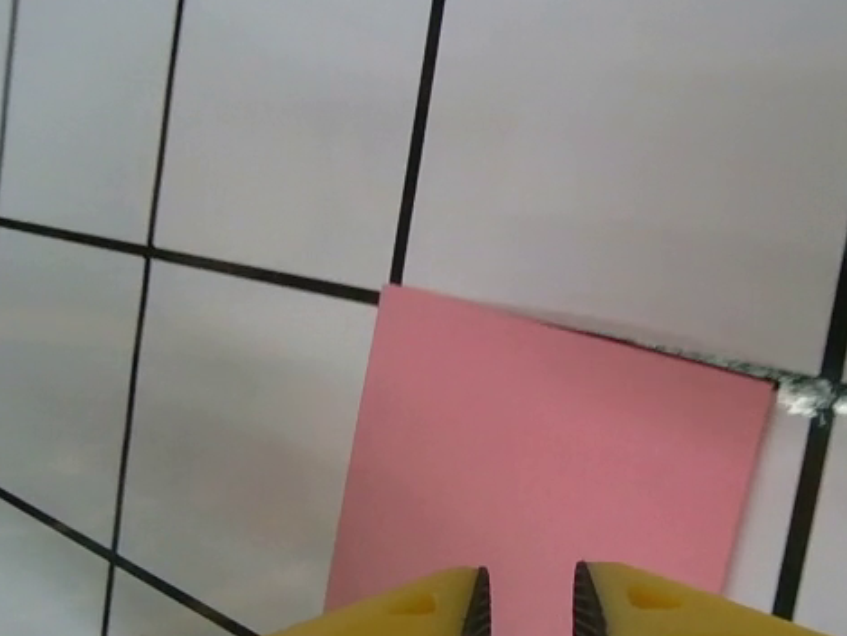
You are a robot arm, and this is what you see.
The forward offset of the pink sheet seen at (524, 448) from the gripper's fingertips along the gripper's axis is 6.1 centimetres.
